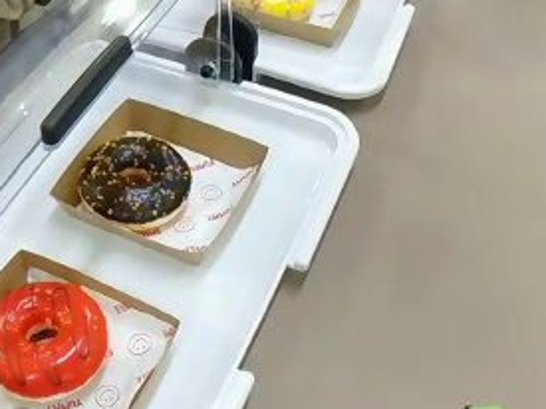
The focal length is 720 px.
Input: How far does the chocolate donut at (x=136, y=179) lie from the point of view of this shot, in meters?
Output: 0.583 m
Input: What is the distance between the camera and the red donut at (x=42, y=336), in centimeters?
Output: 48.2 cm
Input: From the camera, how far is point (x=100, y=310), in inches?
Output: 19.5 in
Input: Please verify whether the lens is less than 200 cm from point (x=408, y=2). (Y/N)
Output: Y
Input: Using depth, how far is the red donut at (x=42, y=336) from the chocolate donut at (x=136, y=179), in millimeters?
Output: 160 mm
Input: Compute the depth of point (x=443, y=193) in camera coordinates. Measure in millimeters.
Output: 642 mm
